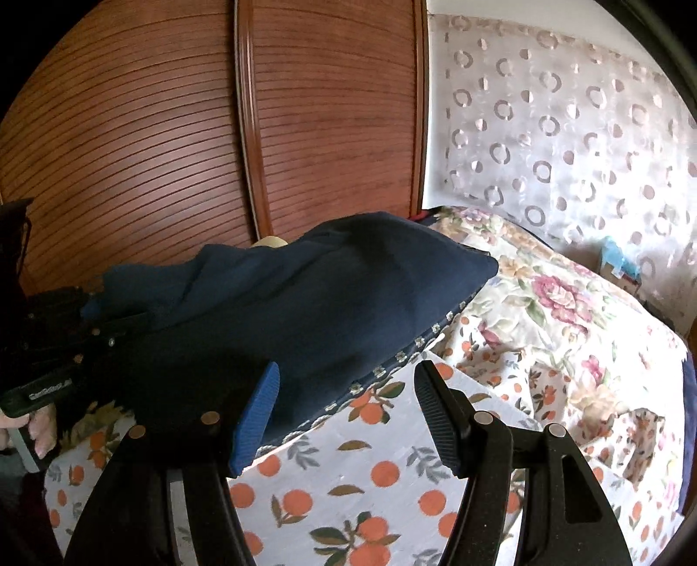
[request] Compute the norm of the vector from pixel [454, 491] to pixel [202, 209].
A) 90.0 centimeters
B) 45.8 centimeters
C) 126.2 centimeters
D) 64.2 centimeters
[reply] D) 64.2 centimeters
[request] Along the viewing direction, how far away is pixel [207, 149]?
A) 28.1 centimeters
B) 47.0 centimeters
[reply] B) 47.0 centimeters
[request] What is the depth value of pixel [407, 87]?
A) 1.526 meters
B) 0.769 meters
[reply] B) 0.769 meters
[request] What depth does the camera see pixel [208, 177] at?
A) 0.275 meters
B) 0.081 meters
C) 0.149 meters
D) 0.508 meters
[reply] D) 0.508 meters
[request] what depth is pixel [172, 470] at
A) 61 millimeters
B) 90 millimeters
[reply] A) 61 millimeters
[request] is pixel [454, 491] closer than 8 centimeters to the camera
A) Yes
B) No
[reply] B) No
